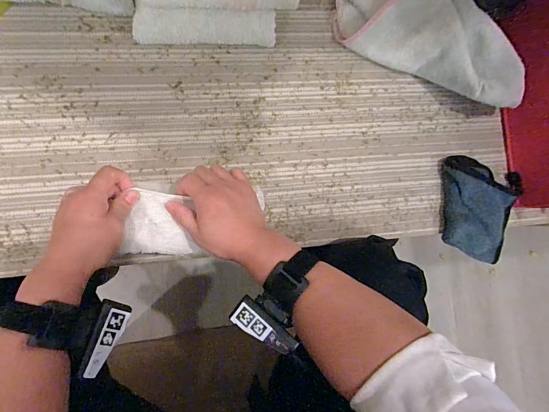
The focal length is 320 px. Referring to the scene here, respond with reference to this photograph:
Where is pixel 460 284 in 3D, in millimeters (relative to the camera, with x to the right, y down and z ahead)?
(569, 240, 1069)

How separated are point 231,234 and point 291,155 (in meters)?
0.17

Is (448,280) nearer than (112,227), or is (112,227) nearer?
(112,227)

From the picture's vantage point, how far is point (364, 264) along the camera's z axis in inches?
17.76

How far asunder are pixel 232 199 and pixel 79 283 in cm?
16.5

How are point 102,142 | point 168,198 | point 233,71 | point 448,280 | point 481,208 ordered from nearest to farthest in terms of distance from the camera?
point 168,198, point 102,142, point 233,71, point 481,208, point 448,280

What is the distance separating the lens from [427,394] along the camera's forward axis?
24.4 centimetres

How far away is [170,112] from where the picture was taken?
41.6 centimetres

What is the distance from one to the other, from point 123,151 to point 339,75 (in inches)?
12.74

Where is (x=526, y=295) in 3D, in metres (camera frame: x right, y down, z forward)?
(0.903, 0.323, 1.272)

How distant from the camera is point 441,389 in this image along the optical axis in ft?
0.80

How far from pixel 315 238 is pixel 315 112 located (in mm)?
180

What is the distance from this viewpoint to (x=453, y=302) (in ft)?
3.51

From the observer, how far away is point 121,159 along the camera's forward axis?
1.307 feet

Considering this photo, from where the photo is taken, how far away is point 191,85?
42.5 cm

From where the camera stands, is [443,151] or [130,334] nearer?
[443,151]

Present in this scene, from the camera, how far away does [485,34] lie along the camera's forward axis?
0.47 metres

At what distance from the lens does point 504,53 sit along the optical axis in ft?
1.58

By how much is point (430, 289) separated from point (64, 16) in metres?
1.13

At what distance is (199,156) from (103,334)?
0.775ft

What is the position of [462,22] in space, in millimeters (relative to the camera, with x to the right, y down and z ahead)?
(252, -249, 460)

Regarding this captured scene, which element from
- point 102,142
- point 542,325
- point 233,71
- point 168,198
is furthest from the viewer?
point 542,325

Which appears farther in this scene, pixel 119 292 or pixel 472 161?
pixel 119 292
